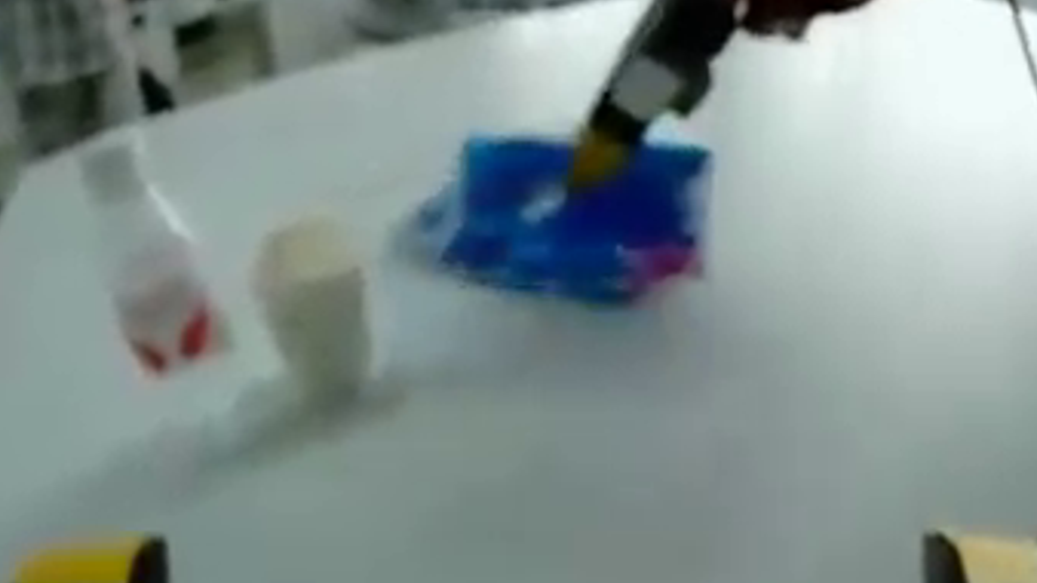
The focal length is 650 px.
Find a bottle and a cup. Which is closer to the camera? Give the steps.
Bottle: pixel (167, 317), depth ~ 27.3 cm
Cup: pixel (311, 286), depth ~ 31.0 cm
Compare the depths: 27.3 < 31.0
Closer to the camera: bottle
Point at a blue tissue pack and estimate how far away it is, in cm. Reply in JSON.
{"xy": [624, 237], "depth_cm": 31.8}
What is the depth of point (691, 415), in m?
0.32
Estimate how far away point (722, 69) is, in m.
0.82
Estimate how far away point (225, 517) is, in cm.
28.2
